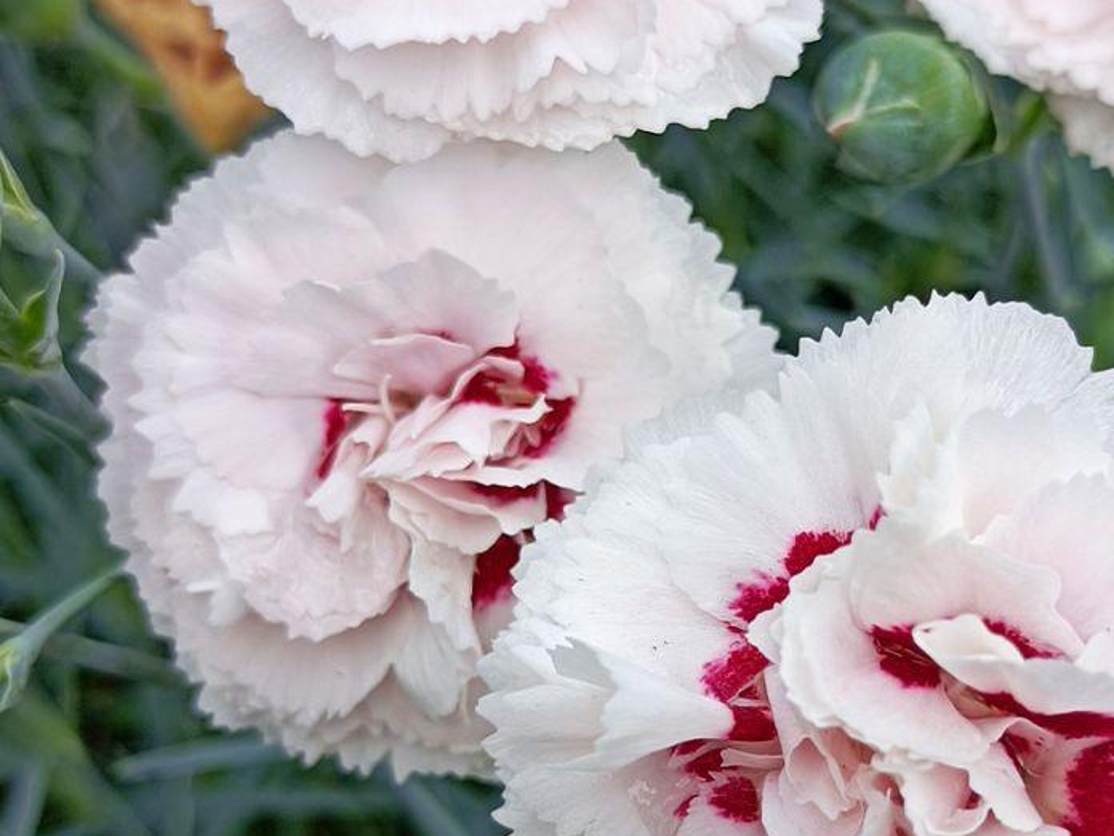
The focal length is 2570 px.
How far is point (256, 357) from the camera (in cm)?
16.1
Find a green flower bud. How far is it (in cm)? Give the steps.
Position in the image: (901, 108)
Endpoints: (815, 90), (994, 127)
Apparent span = √((994 - 815)² + (127 - 90)²) = 183 px
Physical span ≈ 1.2 cm
Depth = focal length · physical span / apparent span = 2570 · 1.2 / 183 = 16.9 cm
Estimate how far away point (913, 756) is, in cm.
13.1
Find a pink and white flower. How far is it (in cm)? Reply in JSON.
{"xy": [946, 763], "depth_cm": 13.2}
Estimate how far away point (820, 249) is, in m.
0.251
